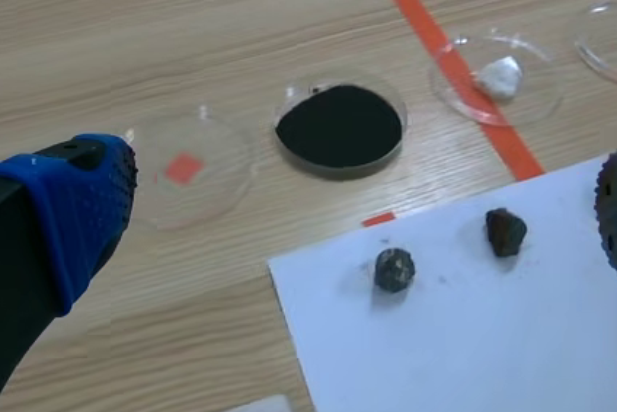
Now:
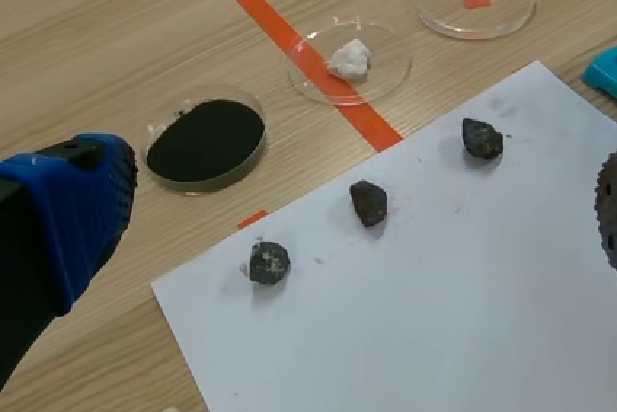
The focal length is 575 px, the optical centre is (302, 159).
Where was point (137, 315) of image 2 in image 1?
[250, 289]
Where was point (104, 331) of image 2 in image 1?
[214, 296]
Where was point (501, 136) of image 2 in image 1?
out of view
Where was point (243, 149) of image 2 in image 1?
[377, 144]
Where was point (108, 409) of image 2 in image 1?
[211, 378]
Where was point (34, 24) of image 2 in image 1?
out of view
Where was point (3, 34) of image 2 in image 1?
out of view
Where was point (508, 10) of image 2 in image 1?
out of view
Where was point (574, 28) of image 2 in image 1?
out of view
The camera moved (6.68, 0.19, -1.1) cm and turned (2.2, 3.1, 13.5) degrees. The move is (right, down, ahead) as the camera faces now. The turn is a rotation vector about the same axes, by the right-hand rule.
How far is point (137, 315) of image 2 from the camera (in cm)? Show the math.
Match in image 1: (250, 289)
Lens distortion: small
Without the rotation = (250, 289) rotated by (-2.2, -3.1, -13.5) degrees = (253, 325)
Shift in x = 253 - 137 = 116 px
Pixels from centre = 253 - 302 = -49 px
Depth = (focal length * move right - pixels from centre * move ahead) / shift = (575 * 6.68 - (-49) * (-1.1)) / 116 = (3841 - 53.9) / 116 = 3787.1 / 116 = 32.6 cm
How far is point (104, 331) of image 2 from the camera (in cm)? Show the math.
Match in image 1: (214, 296)
Lens distortion: small
Without the rotation = (214, 296) rotated by (-2.2, -3.1, -13.5) degrees = (219, 341)
Shift in x = 219 - 104 = 115 px
Pixels from centre = 219 - 302 = -83 px
Depth = (focal length * move right - pixels from centre * move ahead) / shift = (575 * 6.68 - (-83) * (-1.1)) / 115 = (3841 - 91.3) / 115 = 3749.7 / 115 = 32.6 cm
